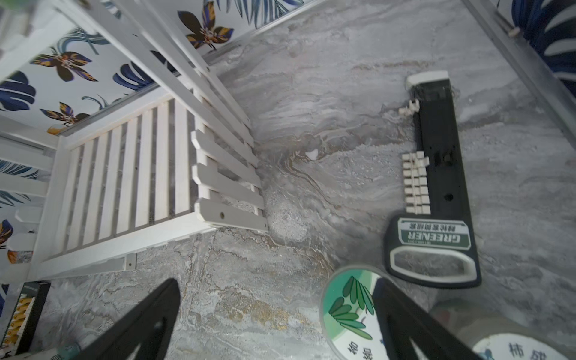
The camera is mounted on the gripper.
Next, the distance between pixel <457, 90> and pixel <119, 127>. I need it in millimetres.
519 mm
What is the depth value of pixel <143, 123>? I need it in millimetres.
295 mm
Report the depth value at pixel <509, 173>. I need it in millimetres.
261 mm
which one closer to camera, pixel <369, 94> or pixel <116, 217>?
pixel <116, 217>
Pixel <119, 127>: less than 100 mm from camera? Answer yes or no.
no
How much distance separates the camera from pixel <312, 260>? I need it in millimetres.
298 mm
